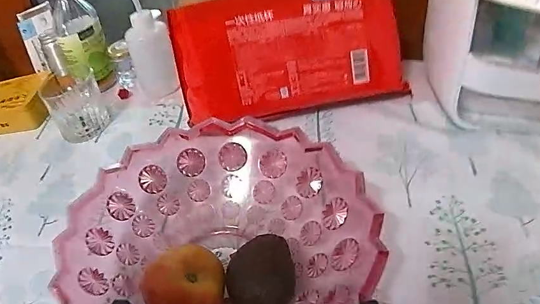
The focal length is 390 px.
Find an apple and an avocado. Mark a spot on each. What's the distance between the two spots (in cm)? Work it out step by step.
Apple: pixel (184, 281), depth ~ 29.4 cm
Avocado: pixel (259, 275), depth ~ 29.8 cm
Gap in the image plane ~ 5.8 cm
Depth gap = 29.8 - 29.4 = 0.4 cm
Total distance = sqrt(gap in the image plane**2 + depth gap**2) = sqrt(5.8**2 + 0.4**2) = 5.8 cm
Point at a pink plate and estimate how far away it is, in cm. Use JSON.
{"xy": [216, 186], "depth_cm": 40.3}
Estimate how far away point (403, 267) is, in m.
0.343
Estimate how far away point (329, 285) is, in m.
0.305
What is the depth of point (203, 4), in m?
0.396
